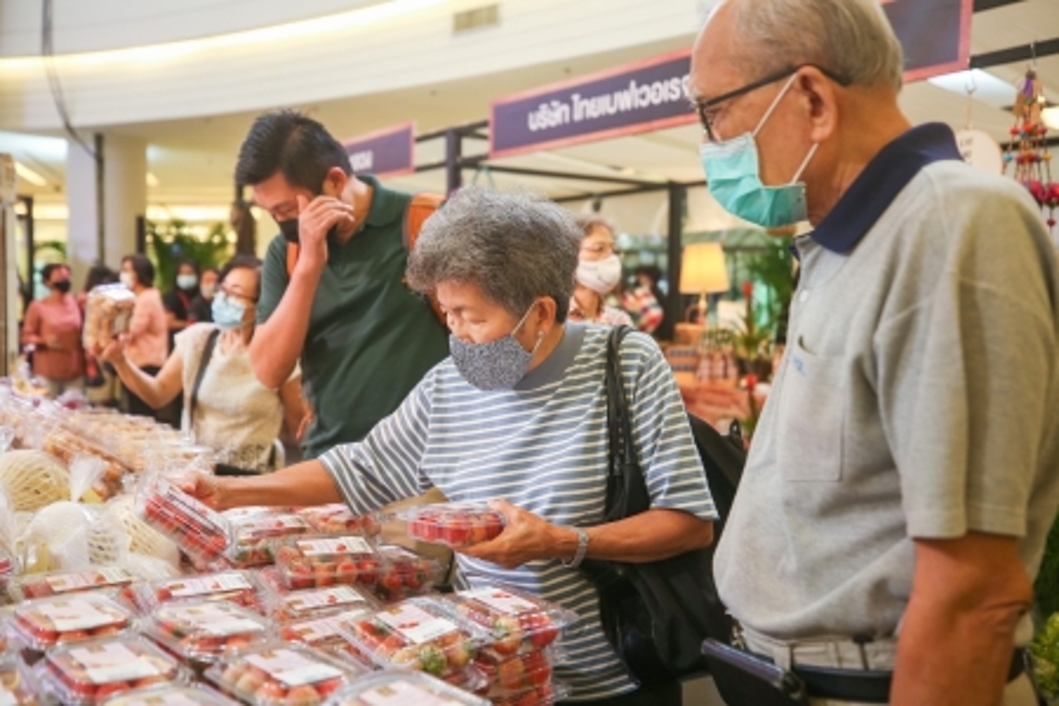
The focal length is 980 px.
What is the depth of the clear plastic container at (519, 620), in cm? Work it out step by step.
Edge pixels: (448, 599), (557, 639)
Real size: about 18.6 cm
Size in pixels = sqrt((557 - 448)^2 + (639 - 599)^2) = 116 px
Depth = focal length * real size / size in pixels = 980 * 18.6 / 116 = 157.1 cm
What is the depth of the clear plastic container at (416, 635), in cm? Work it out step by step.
Edge pixels: (343, 629), (473, 650)
Real size: about 19.8 cm
Size in pixels = sqrt((473 - 343)^2 + (650 - 629)^2) = 132 px
Depth = focal length * real size / size in pixels = 980 * 19.8 / 132 = 147.0 cm
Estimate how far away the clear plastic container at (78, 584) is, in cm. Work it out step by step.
Edge pixels: (8, 590), (130, 573)
Real size: about 21.3 cm
Size in pixels = sqrt((130 - 8)^2 + (590 - 573)^2) = 123 px
Depth = focal length * real size / size in pixels = 980 * 21.3 / 123 = 169.7 cm
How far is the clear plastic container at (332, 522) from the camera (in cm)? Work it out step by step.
Edge pixels: (301, 517), (374, 520)
Real size: about 15.8 cm
Size in pixels = sqrt((374 - 301)^2 + (520 - 517)^2) = 73 px
Depth = focal length * real size / size in pixels = 980 * 15.8 / 73 = 212.1 cm
